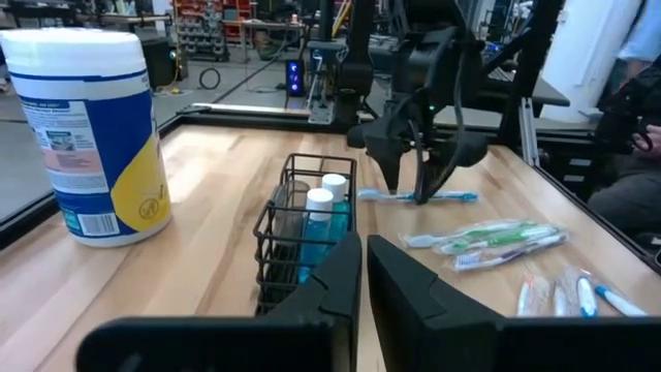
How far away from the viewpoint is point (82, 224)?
35.1 cm

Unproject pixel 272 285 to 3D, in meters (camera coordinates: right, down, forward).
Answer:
(-0.050, 0.078, 0.272)

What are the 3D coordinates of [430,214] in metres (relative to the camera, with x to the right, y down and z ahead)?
(0.138, 0.036, 0.477)

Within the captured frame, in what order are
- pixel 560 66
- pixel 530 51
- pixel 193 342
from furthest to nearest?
1. pixel 560 66
2. pixel 530 51
3. pixel 193 342

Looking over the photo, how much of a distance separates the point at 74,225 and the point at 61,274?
0.171 feet

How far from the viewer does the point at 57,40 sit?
27.9 centimetres

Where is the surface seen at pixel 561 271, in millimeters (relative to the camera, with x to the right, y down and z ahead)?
(261, 94, 379)

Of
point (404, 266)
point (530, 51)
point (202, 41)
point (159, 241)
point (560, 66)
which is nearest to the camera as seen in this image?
point (404, 266)

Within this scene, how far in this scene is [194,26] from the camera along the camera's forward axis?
4.179 metres

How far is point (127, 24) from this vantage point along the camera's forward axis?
11.868 feet

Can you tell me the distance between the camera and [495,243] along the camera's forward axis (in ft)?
1.360

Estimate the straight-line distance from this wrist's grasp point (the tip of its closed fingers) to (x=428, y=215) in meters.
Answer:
0.385

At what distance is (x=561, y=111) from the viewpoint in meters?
0.924

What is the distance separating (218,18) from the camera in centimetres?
420.7

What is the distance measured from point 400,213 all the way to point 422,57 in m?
0.209

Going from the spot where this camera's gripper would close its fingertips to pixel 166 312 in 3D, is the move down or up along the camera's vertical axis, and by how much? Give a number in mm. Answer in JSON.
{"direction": "down", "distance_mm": 92}

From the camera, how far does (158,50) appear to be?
141.81 inches

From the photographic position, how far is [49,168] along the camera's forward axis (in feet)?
1.079

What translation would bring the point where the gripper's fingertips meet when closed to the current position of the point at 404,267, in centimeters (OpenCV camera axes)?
(0.7, 0.0, -3.0)

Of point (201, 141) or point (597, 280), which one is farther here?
point (201, 141)

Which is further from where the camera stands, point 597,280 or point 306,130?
point 306,130

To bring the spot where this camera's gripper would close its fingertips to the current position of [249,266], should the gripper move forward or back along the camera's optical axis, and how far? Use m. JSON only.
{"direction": "forward", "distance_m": 0.251}

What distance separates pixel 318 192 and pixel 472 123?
635 millimetres

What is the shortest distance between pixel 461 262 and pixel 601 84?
406.0 centimetres

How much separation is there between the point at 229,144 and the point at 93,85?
1.202 ft

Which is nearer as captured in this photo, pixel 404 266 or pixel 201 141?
pixel 404 266

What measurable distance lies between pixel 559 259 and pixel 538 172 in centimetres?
29.1
